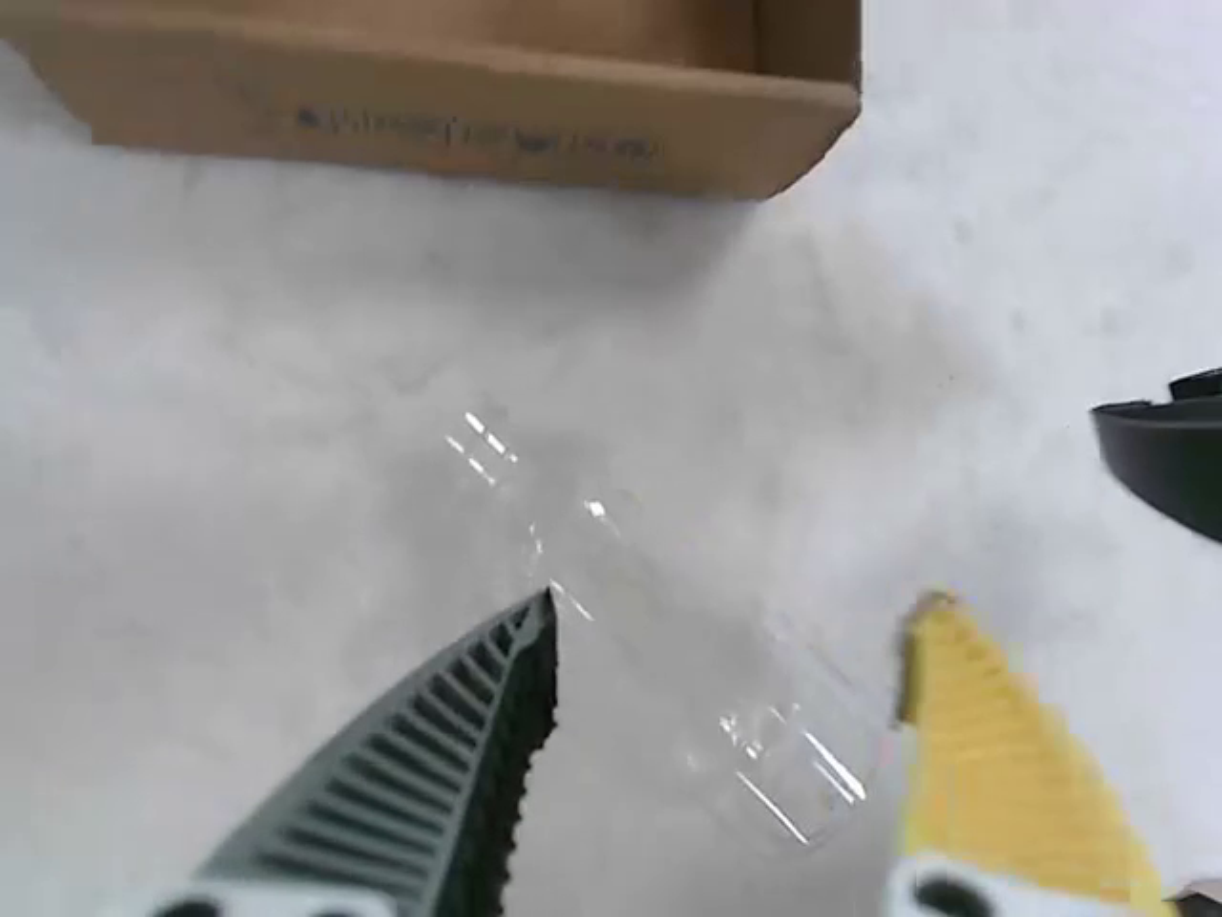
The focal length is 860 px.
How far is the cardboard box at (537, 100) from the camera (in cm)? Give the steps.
Physical span ≈ 15.6 cm
Edges: (62, 100), (860, 100)
Span in pixels = 860 − 62 = 798 px
Depth = focal length × physical span / span in pixels = 860 × 15.6 / 798 = 16.8 cm
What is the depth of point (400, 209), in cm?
20.3
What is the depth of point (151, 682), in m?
0.185
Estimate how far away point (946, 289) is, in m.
0.223
